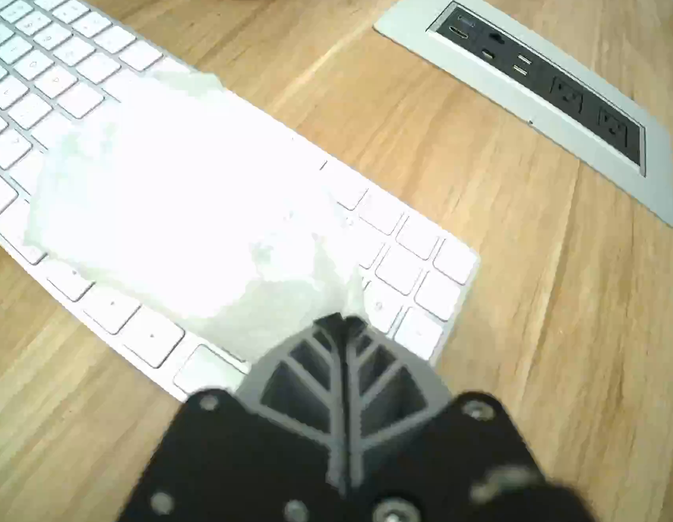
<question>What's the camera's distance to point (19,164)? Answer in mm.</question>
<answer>139 mm</answer>
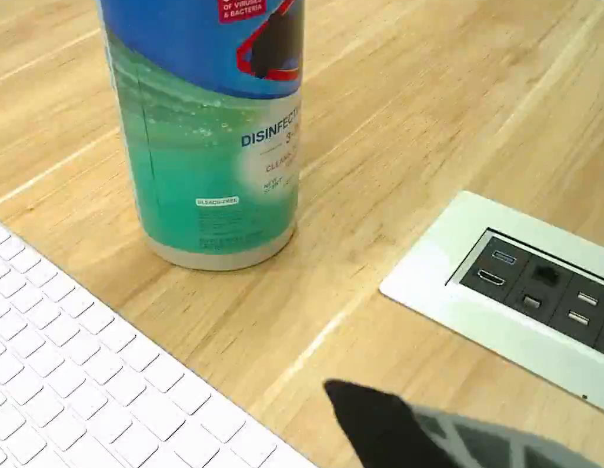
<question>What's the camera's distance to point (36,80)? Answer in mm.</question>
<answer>560 mm</answer>
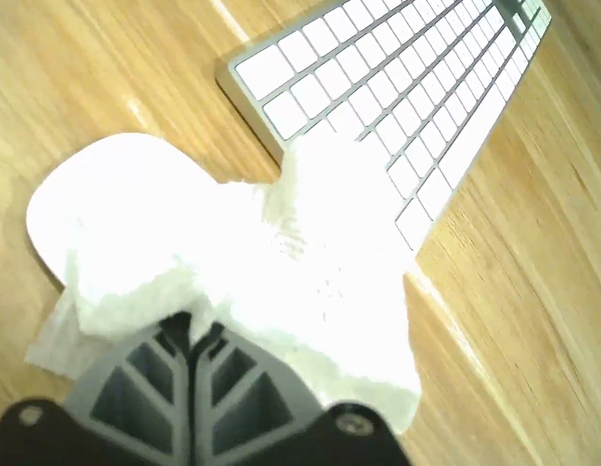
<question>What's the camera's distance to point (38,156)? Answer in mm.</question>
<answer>123 mm</answer>
